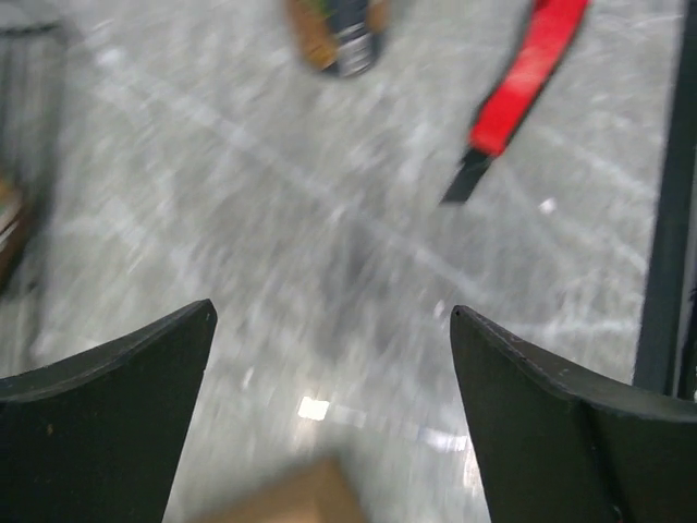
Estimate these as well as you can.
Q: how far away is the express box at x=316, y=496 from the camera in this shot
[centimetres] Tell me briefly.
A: The distance between the lens and the express box at x=316, y=496 is 22.1 centimeters.
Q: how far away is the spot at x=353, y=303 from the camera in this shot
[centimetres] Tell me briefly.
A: The distance between the lens and the spot at x=353, y=303 is 30.2 centimeters.
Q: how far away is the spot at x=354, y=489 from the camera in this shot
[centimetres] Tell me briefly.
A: The distance between the lens and the spot at x=354, y=489 is 28.4 centimeters.
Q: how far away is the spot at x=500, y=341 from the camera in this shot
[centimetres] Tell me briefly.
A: The distance between the lens and the spot at x=500, y=341 is 10.7 centimeters.
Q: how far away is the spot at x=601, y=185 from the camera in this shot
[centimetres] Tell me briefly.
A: The distance between the lens and the spot at x=601, y=185 is 30.0 centimeters.
